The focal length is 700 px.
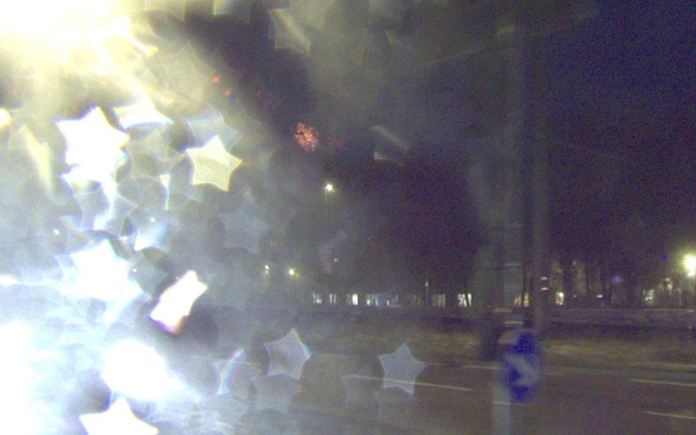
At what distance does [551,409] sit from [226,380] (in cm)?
627

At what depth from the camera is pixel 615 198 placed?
61228mm

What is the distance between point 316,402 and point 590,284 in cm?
4526

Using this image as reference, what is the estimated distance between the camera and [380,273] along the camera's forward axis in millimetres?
65638

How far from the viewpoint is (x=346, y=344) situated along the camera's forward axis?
1973cm

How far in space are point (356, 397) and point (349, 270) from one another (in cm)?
5698

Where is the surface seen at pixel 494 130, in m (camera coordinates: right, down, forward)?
(1.11, -0.63, 5.34)

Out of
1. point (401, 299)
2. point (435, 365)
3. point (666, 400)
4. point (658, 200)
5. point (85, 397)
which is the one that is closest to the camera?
point (85, 397)

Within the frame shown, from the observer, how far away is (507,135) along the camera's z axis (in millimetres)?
5465

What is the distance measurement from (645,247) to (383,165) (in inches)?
1026

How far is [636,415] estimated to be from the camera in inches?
335

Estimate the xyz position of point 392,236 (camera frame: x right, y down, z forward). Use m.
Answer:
(4.36, 1.75, 67.85)

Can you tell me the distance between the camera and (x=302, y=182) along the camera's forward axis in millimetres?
81597

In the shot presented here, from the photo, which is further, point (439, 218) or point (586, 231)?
point (439, 218)

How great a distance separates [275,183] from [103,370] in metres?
71.3

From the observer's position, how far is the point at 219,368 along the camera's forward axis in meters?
15.1

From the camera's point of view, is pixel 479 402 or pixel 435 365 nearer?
pixel 479 402

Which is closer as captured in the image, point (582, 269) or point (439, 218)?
point (582, 269)

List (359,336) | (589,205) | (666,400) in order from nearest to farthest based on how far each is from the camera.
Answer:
(666,400)
(359,336)
(589,205)

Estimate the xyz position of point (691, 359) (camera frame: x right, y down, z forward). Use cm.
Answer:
(701, 277, 1355)

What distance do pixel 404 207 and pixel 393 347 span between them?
157ft

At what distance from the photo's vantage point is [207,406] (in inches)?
350

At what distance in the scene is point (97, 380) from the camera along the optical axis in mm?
6279
